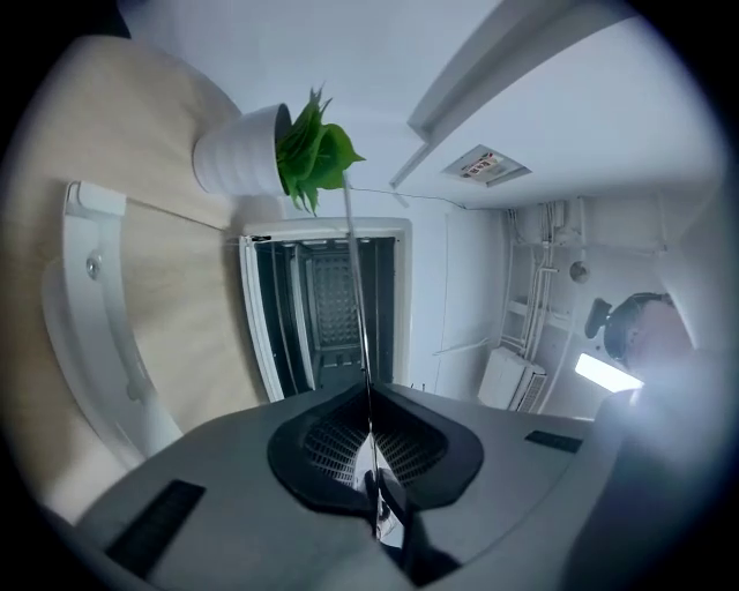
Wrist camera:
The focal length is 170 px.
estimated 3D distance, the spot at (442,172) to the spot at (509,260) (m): 1.58
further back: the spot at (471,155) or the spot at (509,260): spot at (509,260)
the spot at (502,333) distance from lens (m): 2.11
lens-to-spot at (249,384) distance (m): 0.22
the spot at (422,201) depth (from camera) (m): 1.65
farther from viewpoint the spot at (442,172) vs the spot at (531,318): spot at (531,318)
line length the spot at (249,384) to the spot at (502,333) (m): 2.84
